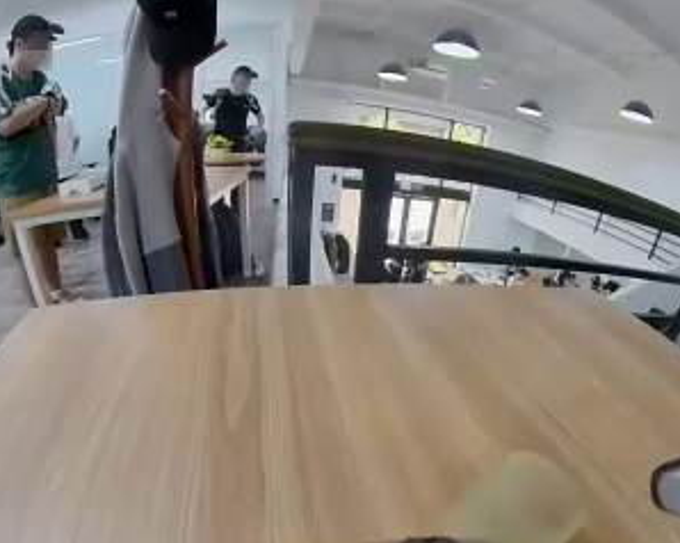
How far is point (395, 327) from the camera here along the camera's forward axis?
487 mm

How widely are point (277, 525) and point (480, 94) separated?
25.233 ft

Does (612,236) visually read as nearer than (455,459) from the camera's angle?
No

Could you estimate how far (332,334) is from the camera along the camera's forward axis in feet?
1.529

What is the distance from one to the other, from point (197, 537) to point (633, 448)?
43.6cm

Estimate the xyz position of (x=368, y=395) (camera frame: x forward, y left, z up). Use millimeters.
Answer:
(347, -27, -130)

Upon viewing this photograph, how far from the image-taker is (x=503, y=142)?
6690 mm

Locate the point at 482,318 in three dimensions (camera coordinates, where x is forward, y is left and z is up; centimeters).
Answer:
(53.0, -23.2, -7.0)

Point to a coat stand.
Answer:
(183, 126)

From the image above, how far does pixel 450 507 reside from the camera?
21.4cm

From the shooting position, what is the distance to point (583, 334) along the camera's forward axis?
0.499 metres

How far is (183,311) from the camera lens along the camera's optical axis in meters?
0.525

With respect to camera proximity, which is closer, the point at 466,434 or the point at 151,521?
the point at 151,521

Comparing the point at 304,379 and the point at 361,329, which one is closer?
the point at 304,379

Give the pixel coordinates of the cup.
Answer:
(519, 505)

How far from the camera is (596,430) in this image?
0.282 m

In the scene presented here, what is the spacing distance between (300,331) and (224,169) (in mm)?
2061

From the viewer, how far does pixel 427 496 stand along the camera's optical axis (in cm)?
22.7

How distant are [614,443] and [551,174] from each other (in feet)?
2.196
